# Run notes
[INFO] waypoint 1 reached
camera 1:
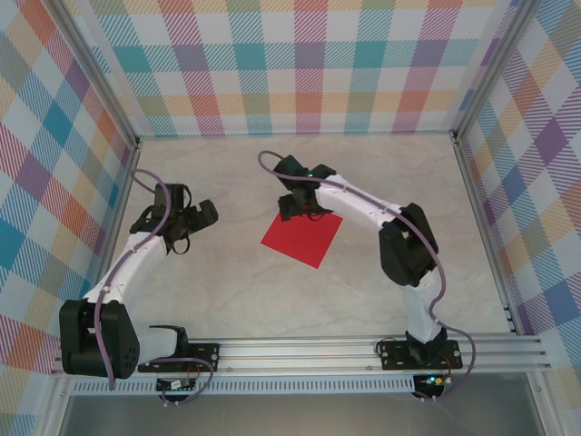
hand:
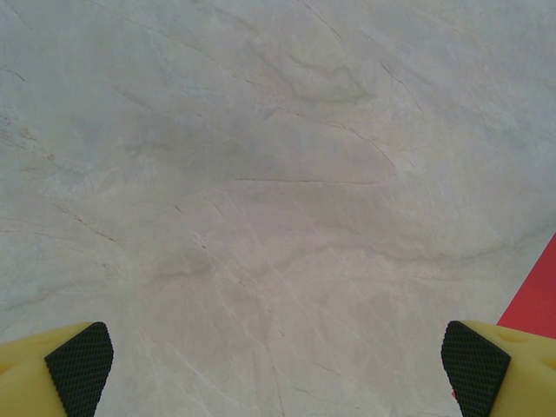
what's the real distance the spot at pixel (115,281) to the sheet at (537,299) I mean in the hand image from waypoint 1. 0.304 meters
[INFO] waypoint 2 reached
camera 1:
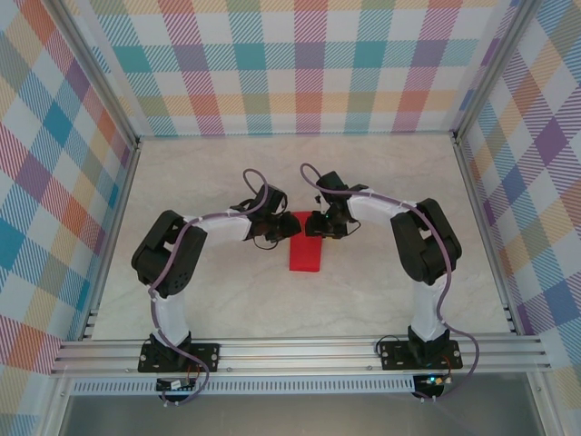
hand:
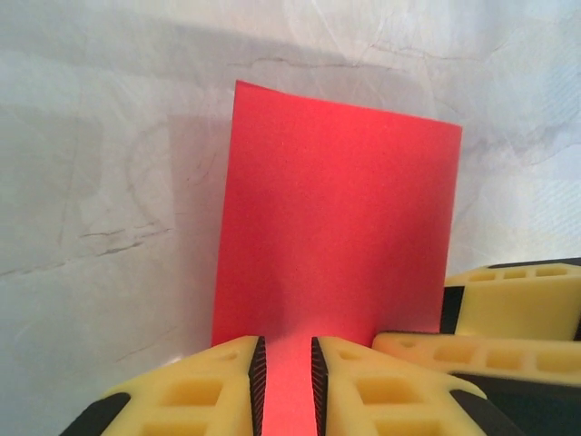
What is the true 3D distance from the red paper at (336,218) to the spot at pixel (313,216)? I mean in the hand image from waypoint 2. 0.008 meters
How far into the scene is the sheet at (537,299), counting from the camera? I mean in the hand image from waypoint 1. 0.262 meters
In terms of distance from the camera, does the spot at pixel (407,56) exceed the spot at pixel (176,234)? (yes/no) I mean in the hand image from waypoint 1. yes
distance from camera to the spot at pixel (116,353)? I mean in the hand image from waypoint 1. 0.185 meters
